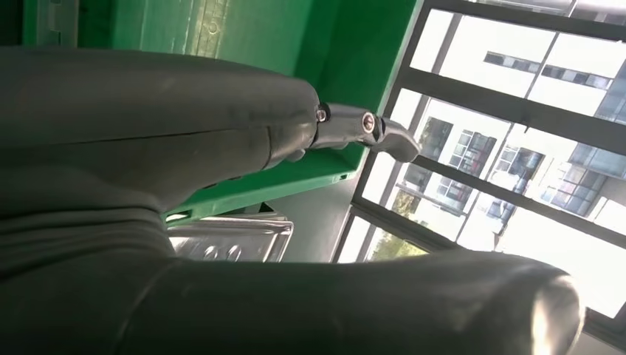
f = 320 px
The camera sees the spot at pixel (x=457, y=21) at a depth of 2.10 m.
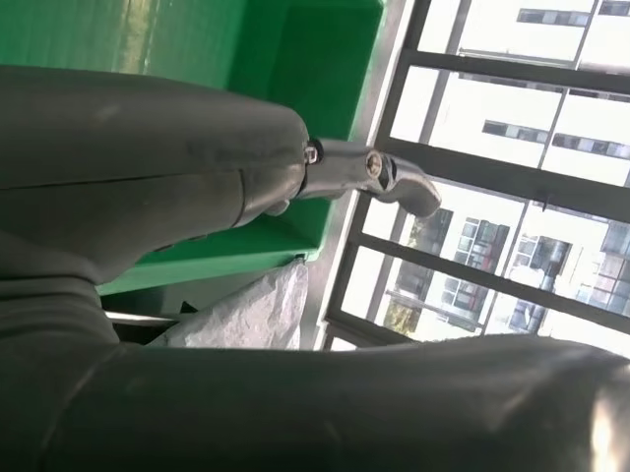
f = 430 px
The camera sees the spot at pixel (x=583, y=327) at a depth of 1.96 m.
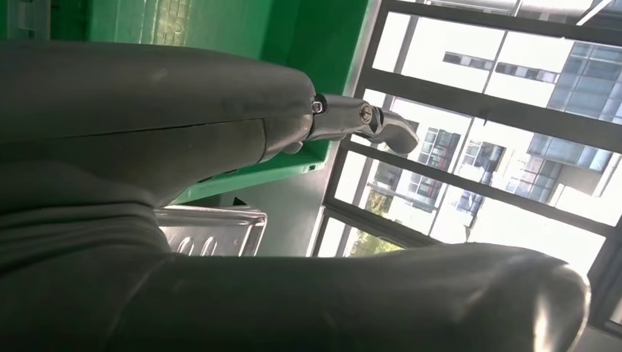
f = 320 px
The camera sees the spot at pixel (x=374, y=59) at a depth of 2.30 m.
